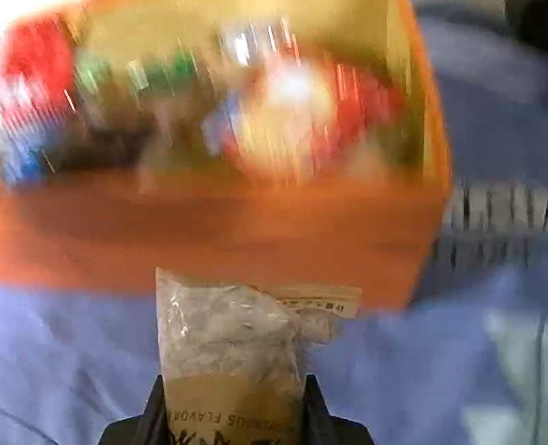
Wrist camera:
How far away from the viewer does the tan snack packet at x=235, y=382 sit (inches)? Number only.
Answer:
3.8
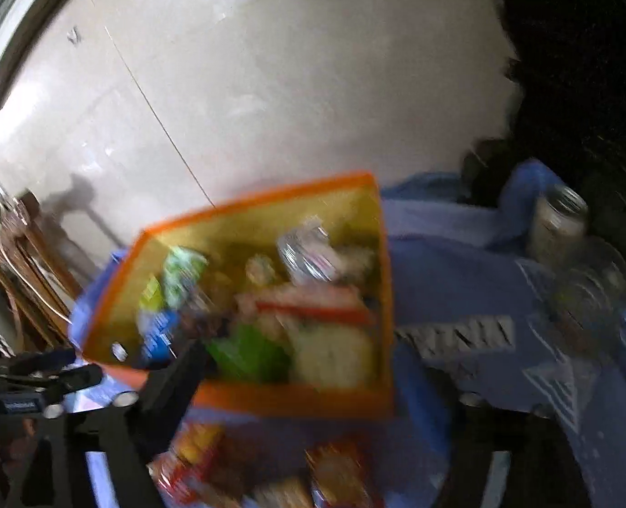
How far away from the viewer does the red-and-white cracker packet at x=308, y=306 sit (inches)? Number only.
Answer:
8.0
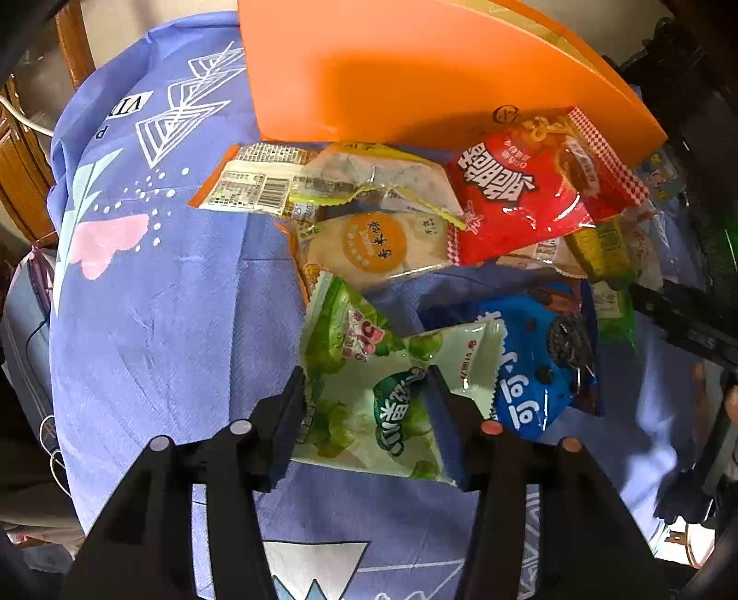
How far away from the viewer does the spot at pixel x=333, y=242 sit (inches)? Number only.
Answer:
5.2
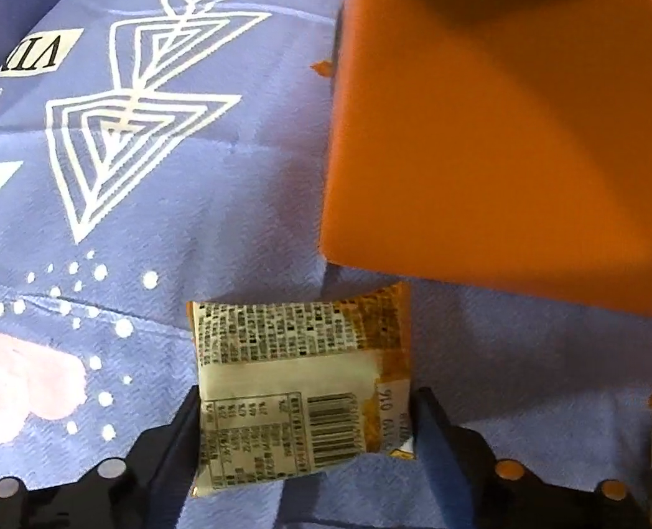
How far away from the viewer does the blue printed cloth at x=128, y=201 sit (inches)? Number only.
Answer:
5.4
